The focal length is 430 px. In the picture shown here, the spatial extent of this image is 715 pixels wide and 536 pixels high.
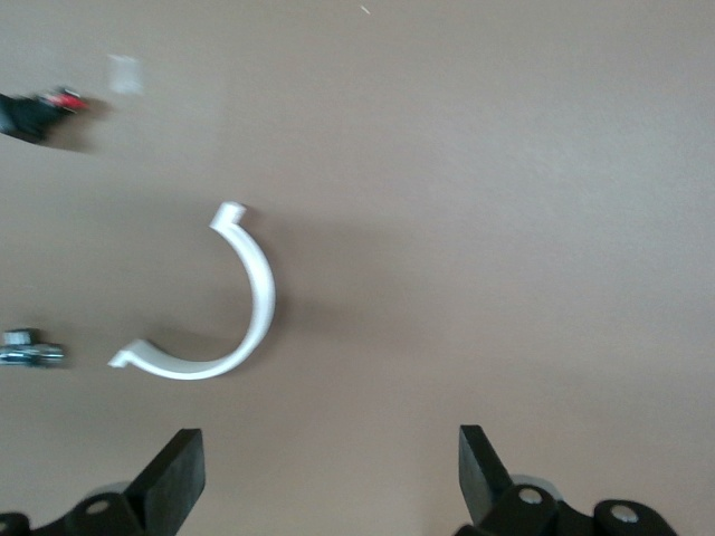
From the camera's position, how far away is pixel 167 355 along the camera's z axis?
419mm

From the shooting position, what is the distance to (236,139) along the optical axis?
0.377 m

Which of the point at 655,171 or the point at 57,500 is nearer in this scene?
the point at 655,171

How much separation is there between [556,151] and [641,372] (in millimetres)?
215

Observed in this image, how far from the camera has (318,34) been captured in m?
0.355

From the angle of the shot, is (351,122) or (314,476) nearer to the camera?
(351,122)

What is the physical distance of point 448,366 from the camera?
0.403 meters

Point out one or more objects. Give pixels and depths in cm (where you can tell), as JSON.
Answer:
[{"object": "white C-shaped ring", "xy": [263, 295]}, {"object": "cabinet", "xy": [326, 465], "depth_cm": 43.2}]

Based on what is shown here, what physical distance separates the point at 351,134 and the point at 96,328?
12.21 inches

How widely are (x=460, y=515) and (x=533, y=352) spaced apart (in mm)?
184

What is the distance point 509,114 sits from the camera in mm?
356

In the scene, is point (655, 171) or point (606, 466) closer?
point (655, 171)

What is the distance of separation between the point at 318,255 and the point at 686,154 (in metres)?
0.318

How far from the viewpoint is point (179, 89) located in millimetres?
372

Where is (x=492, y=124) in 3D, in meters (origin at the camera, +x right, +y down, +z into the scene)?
(0.109, -0.124, 0.359)

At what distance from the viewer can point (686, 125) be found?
1.141 ft

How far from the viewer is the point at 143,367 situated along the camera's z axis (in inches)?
15.70

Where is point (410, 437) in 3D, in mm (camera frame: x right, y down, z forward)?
(48, 160, 419)
